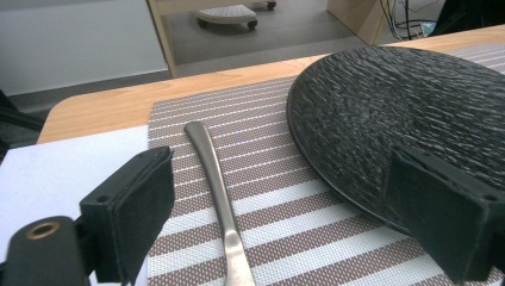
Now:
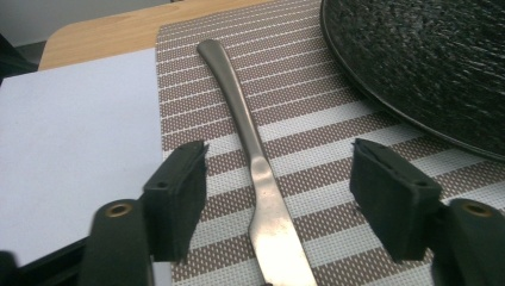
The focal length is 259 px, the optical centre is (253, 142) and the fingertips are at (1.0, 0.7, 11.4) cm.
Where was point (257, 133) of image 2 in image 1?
[231, 207]
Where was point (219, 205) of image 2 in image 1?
[195, 275]
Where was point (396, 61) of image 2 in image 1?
[346, 147]
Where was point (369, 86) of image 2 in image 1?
[322, 171]
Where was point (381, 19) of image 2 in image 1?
[336, 109]
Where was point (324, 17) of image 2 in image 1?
[289, 108]
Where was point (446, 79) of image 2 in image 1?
[386, 163]
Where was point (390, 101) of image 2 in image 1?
[337, 185]
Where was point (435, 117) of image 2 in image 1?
[373, 198]
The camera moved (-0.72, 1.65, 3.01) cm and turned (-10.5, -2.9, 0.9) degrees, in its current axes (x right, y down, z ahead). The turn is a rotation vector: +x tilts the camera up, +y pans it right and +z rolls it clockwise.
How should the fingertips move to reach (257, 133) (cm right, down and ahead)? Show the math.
In image 1: (231, 207)
Lens distortion: small
Without the rotation = (231, 207) rotated by (10.5, 2.9, -0.9) degrees = (245, 158)
Disparity in y = 158 − 133 = 25 px
Pixels from centre = 158 − 142 = 16 px
Depth = (focal length × move down − pixels from centre × move ahead) ÷ disparity = (259 × 1.65 − 16 × 3.01) ÷ 25 = (427.35 − 48.16) ÷ 25 = 379.19 ÷ 25 = 15.2 cm
Right of the camera = (x − centre x) × depth ÷ focal length = (257 − 253) × 15.2 ÷ 259 = 0.2 cm
Down from the camera = (y − centre y) × depth ÷ focal length = (133 − 142) × 15.2 ÷ 259 = -0.5 cm
From the fingertips = (right, down, depth) − fingertips = (0.2, -0.5, 15.2) − (1.0, 0.7, 11.4) = (-0.8, -1.2, 3.8) cm
Would closing now pinch that exact spot? no
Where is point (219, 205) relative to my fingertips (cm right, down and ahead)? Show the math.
In image 1: (195, 275)
Lens distortion: small, but the point shifts too little to triangulate reliably
Depth by eye ≈ 12.8 cm
Right of the camera = (x − centre x) × depth ÷ focal length = (219 − 253) × 12.8 ÷ 259 = -1.7 cm
Down from the camera = (y − centre y) × depth ÷ focal length = (205 − 142) × 12.8 ÷ 259 = 3.1 cm
From the fingertips = (right, down, depth) − fingertips = (-1.7, 3.1, 12.8) − (1.0, 0.7, 11.4) = (-2.7, 2.4, 1.4) cm
Would closing now pinch that exact spot? no
